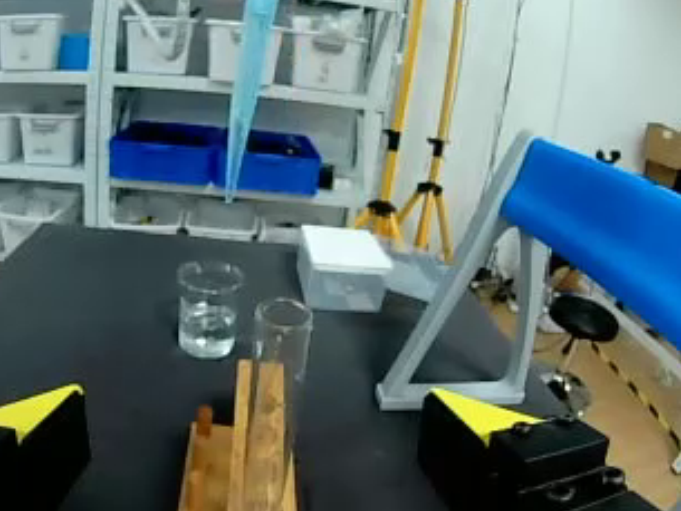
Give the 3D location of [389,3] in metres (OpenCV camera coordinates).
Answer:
(0.227, -0.984, 1.671)

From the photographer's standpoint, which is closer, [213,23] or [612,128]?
[213,23]

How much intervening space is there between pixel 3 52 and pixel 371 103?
1533 millimetres

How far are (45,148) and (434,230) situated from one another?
2.033 meters

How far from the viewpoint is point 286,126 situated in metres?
2.323

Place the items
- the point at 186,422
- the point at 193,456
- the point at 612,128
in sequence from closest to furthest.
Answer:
the point at 193,456 < the point at 186,422 < the point at 612,128

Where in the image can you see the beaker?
[210,304]

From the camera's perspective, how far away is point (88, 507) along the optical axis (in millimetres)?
260

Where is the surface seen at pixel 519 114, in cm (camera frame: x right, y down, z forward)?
(107.2, -79.4, 254.4)

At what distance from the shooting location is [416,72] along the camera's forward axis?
7.517ft

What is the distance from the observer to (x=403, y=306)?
0.637m

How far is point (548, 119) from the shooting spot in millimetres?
2594

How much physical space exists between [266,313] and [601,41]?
318.9 cm

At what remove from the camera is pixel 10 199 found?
1.775 meters

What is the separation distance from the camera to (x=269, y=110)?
7.460ft

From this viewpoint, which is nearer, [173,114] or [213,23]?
[213,23]

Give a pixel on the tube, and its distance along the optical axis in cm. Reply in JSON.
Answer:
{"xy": [282, 375], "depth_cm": 16.6}

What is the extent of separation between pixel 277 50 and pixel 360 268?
1324 mm

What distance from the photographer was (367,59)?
2139mm
